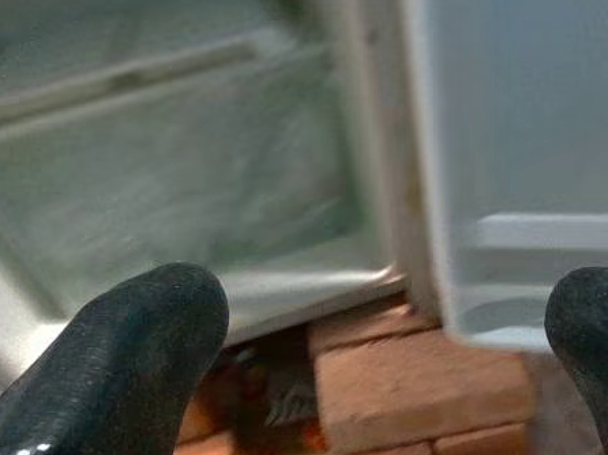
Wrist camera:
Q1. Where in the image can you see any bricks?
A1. x=420, y=398

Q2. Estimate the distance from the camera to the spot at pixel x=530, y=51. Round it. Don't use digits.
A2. Thirty-two centimetres

